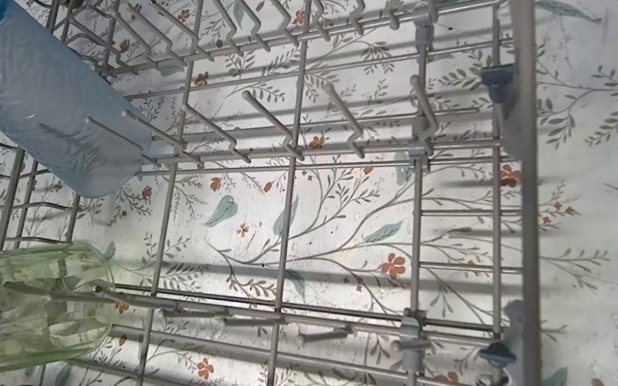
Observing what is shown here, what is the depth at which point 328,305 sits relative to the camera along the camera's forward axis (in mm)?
322

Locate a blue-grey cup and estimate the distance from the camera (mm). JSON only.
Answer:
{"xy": [33, 95], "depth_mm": 297}

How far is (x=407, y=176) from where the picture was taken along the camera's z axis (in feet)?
1.045

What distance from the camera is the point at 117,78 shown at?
0.482m

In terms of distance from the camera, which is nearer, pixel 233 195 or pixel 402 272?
pixel 402 272

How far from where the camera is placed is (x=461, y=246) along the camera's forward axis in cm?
29.3

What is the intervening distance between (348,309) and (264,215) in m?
0.097

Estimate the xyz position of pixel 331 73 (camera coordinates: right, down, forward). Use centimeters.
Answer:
(1.7, -9.0, 36.5)

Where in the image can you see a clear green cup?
[27,301]

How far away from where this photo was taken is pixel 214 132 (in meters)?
0.395

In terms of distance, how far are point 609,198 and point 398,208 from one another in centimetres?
12.2

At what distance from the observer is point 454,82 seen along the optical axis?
0.319 metres

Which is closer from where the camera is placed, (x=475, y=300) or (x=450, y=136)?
(x=475, y=300)

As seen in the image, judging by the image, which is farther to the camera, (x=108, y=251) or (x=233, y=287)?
(x=108, y=251)

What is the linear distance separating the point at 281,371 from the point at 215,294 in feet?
0.258

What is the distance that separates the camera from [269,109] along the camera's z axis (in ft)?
1.256

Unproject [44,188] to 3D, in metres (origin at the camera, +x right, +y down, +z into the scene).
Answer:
(-0.285, -0.006, 0.489)

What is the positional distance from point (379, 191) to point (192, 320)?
0.579 feet

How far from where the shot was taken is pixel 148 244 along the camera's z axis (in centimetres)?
40.7
